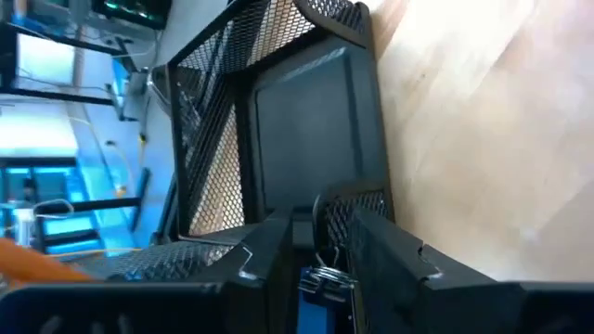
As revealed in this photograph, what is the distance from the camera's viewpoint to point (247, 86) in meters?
0.199

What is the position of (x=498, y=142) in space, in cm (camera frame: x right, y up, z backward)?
(6.9, 0.9, -10.3)

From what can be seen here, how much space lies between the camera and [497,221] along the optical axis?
104 mm

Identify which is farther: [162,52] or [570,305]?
[162,52]

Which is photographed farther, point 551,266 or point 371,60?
point 371,60

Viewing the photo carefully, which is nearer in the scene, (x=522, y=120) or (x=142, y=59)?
(x=522, y=120)

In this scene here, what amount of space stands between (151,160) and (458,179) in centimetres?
269.4

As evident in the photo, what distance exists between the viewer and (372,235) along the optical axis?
81 mm

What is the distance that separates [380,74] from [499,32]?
0.046 metres

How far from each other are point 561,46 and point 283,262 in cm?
10.4

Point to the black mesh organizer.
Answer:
[306,121]

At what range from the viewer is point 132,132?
2724mm

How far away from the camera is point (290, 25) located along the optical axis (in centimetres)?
17.3

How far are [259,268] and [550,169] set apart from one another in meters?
0.095

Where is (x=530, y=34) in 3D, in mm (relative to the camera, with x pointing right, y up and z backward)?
(74, 43, -95)

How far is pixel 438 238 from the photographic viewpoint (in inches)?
4.66

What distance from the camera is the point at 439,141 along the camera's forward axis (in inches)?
4.59

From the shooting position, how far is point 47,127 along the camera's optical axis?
3.339 meters
